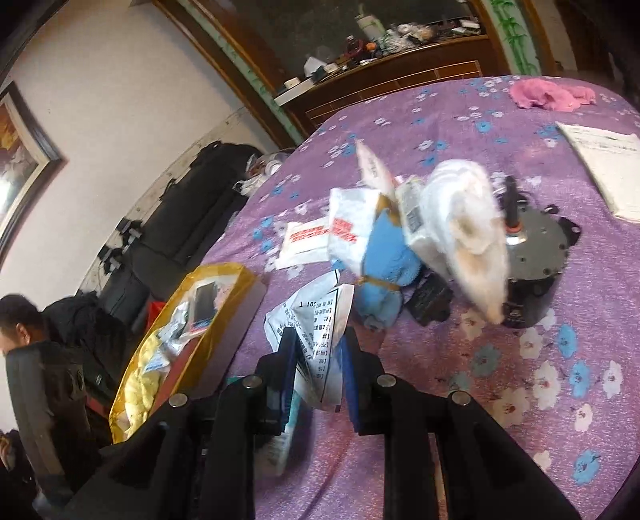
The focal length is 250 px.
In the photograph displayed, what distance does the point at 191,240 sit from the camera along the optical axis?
3.601 feet

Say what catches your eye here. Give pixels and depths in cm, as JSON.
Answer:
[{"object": "blue towel", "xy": [384, 264], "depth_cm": 16.0}, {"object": "printed white packet", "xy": [316, 324], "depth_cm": 11.4}]

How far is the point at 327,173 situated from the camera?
0.383 meters

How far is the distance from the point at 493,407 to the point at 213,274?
13.29 inches

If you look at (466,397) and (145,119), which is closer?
(466,397)

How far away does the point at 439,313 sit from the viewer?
14.5 centimetres

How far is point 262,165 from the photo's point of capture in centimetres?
111.9

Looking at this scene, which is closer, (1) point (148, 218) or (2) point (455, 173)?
(2) point (455, 173)

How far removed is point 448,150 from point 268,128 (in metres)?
1.517

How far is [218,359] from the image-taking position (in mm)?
216

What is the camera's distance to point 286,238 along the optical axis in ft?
0.996

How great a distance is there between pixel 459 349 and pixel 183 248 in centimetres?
121.3

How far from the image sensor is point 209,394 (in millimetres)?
202

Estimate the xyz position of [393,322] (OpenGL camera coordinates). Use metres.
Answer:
(0.052, -0.037, -0.164)

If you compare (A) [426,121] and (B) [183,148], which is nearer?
(A) [426,121]

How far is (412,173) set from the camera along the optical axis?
0.265 m

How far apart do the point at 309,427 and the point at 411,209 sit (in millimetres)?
167

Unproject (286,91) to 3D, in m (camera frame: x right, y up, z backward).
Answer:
(-0.179, 0.971, -1.082)
